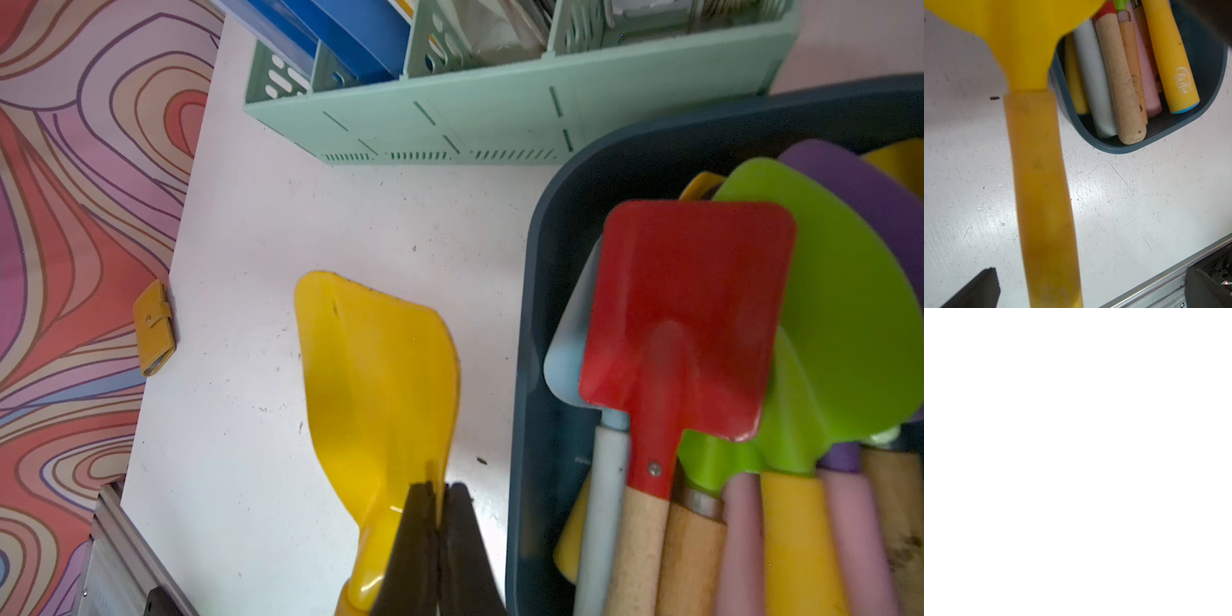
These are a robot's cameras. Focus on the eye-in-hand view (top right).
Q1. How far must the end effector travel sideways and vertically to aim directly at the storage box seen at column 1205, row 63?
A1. Right 11.4 centimetres / up 8.5 centimetres.

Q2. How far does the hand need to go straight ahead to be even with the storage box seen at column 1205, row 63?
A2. 15.7 centimetres.

